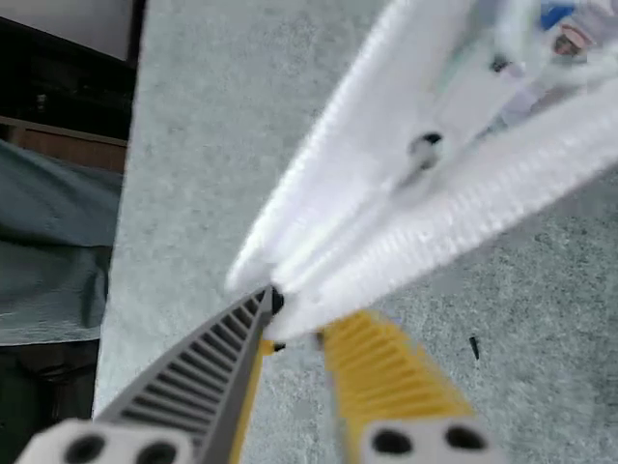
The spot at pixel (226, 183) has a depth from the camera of 38.4 centimeters.
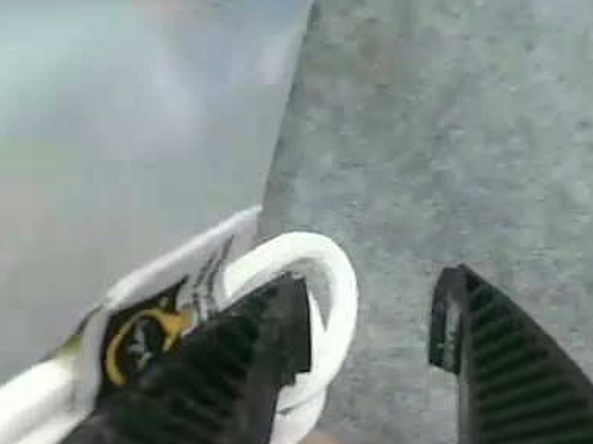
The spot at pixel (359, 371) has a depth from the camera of 24.8 centimeters.
